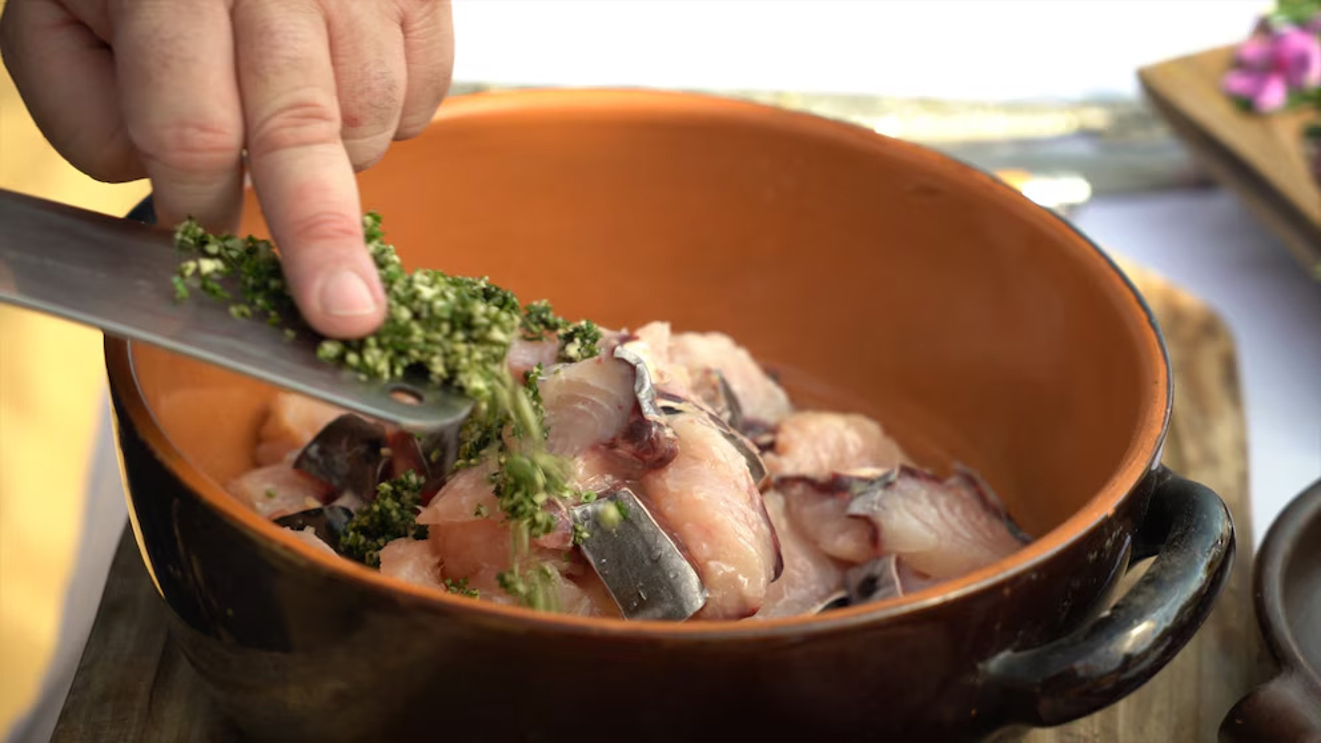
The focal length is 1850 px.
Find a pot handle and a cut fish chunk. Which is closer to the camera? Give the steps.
Pot handle: pixel (1132, 618), depth: about 36.9 cm
Cut fish chunk: pixel (717, 517), depth: about 41.5 cm
Comparison: 36.9 < 41.5
Closer to the camera: pot handle
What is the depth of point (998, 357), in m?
0.54
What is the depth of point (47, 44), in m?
0.40
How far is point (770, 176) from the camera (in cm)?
56.3
